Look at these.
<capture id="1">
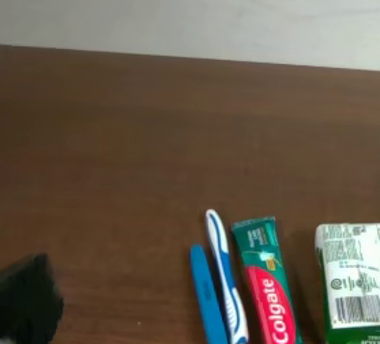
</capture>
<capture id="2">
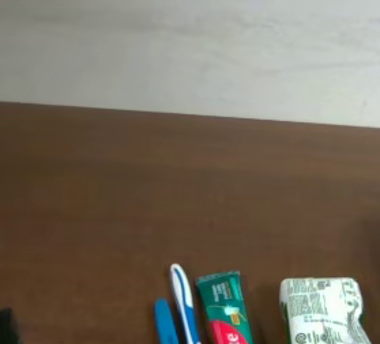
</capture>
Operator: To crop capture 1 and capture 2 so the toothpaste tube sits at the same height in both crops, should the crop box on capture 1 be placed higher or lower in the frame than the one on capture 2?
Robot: higher
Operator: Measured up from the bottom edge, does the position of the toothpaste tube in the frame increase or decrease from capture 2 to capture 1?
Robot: increase
